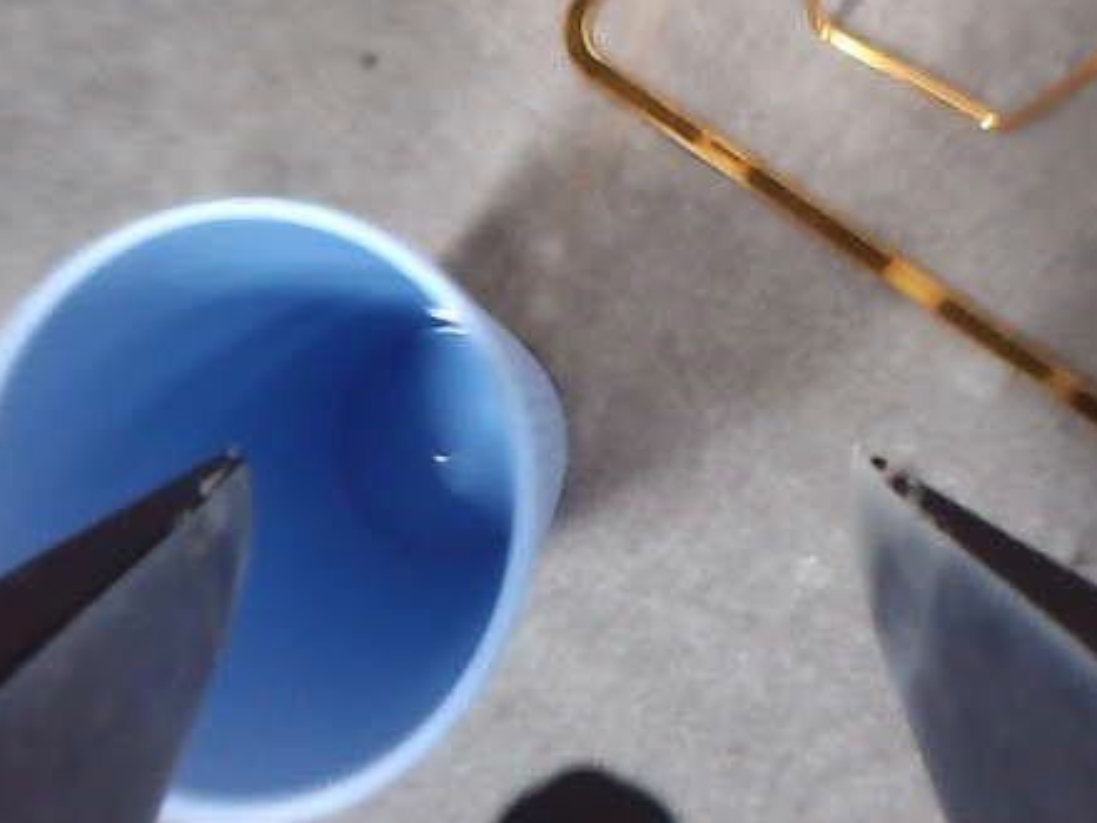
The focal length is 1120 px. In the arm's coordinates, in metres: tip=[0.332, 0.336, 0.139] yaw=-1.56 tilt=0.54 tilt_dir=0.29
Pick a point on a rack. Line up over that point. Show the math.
Rack: at (858, 248)
Going straight down, the gripper lands at: (651, 459)
Gap right in the image ≈ 0.046 m
Gap up in the image ≈ 0.047 m
Image right, in the arm's axes = (cos(yaw), sin(yaw)) = (cos(-1.56), sin(-1.56)) = (0.011, -1.000)
Image up, in the arm's axes = (-sin(yaw), cos(yaw)) = (1.000, 0.011)
Move = gap right * image right + gap up * image up = 0.046 * (0.011, -1.000) + 0.047 * (1.000, 0.011) = (0.048, -0.045) m
Target = tip + move = (0.332, 0.336) + (0.048, -0.045) = (0.380, 0.291) m
Distance to move = sqrt(0.048^2 + (-0.045)^2) = 0.066 m
Already lined up (within 0.02 m)? 0.066 >= 0.02, so no
